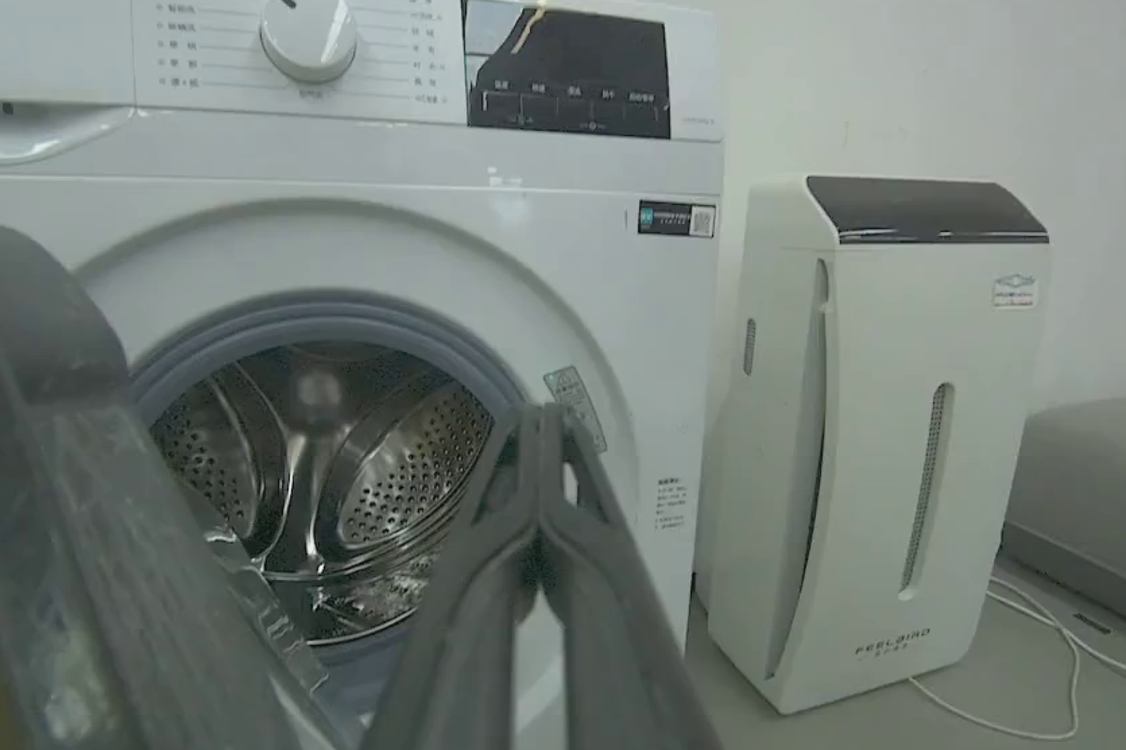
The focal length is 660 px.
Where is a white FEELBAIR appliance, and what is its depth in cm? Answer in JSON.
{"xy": [890, 292], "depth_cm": 77.2}
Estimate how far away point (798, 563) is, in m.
0.902
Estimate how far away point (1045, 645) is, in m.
1.146
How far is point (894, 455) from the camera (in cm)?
84.8
